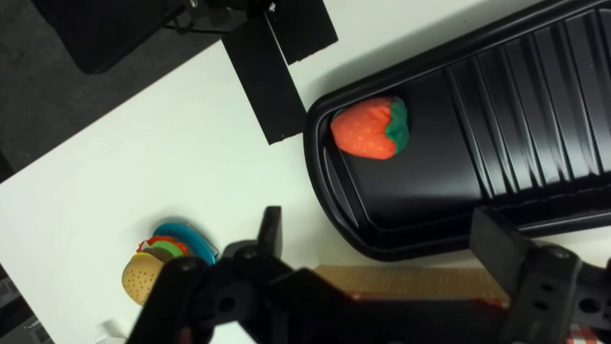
### What's the actual width across the red plush strawberry? Reply in plain English.
Approximately 2.2 in.

### Which is nearest the camera out of the black tray and the toy burger? Reply in plain English.
The black tray is nearer.

